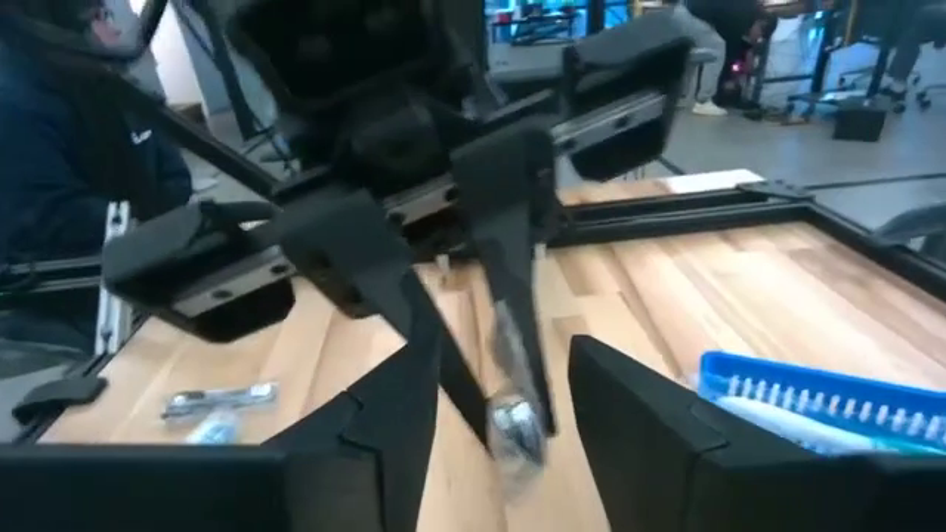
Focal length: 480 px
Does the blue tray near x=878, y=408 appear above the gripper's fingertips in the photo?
No.

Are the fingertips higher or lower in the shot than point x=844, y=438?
In the shot, the fingertips appear higher than point x=844, y=438.

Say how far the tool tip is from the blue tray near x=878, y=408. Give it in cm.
Looks like 26.0 cm.

